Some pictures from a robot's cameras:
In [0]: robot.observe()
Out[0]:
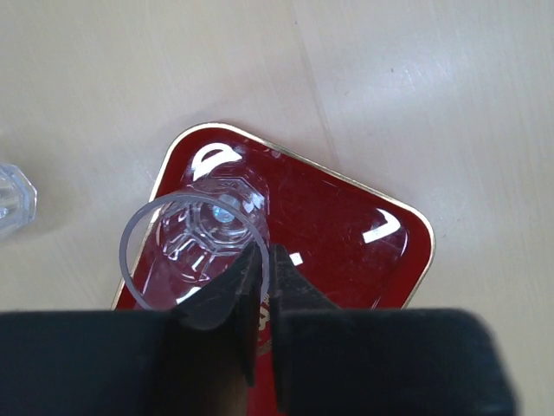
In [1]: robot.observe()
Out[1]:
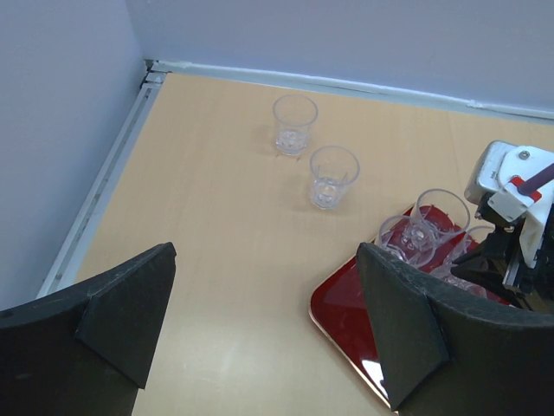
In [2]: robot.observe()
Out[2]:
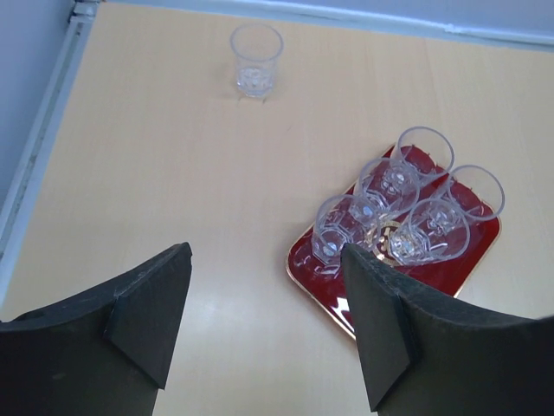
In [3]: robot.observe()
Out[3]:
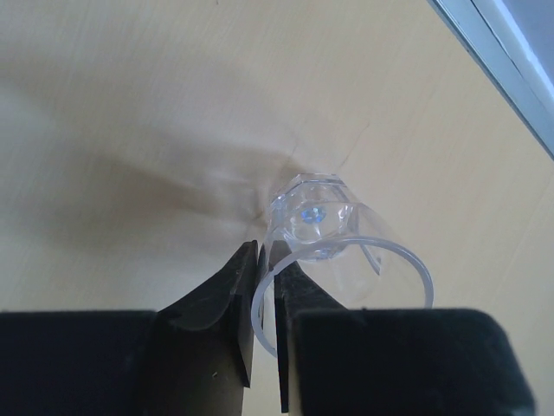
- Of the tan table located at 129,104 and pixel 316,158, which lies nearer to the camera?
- the tan table located at 129,104
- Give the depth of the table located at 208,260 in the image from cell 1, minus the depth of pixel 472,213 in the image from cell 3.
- 148mm
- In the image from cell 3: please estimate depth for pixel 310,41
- about 170mm
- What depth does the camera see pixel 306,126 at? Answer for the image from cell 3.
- about 183mm
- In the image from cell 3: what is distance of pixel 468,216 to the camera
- about 277mm
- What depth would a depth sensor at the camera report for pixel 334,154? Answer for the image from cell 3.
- about 196mm
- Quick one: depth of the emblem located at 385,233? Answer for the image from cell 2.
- about 393mm
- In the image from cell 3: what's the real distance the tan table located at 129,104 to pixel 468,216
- about 262mm
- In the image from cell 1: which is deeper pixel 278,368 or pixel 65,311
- pixel 278,368
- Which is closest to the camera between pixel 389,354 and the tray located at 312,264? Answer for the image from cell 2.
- pixel 389,354
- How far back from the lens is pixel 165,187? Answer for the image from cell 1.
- about 480mm
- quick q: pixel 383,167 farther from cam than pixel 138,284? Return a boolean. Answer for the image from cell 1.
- true
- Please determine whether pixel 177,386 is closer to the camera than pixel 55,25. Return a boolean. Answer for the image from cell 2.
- true
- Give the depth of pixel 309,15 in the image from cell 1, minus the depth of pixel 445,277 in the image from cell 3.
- 249mm
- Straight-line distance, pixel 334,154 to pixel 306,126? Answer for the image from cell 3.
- about 25mm
